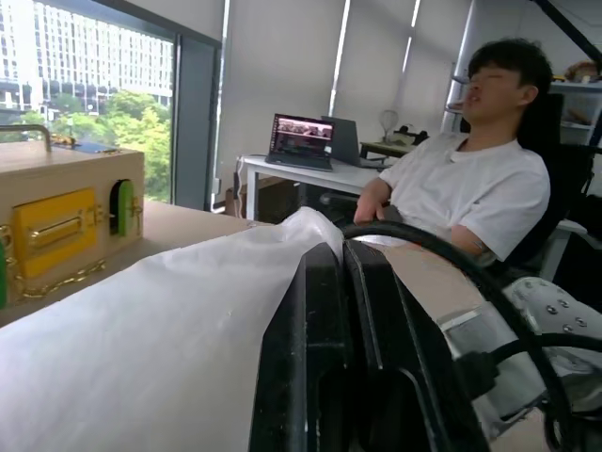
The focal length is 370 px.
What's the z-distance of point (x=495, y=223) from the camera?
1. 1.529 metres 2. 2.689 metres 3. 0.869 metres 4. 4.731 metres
3. 0.869 metres
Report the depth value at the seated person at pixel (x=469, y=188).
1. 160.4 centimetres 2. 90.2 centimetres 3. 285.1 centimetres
2. 90.2 centimetres
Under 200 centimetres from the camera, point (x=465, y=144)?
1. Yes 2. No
1. Yes
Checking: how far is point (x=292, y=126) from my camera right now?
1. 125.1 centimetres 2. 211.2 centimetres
1. 125.1 centimetres
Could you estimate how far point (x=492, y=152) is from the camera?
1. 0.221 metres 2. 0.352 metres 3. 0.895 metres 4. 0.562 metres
3. 0.895 metres
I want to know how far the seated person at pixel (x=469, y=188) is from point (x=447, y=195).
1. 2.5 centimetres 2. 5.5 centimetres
2. 5.5 centimetres
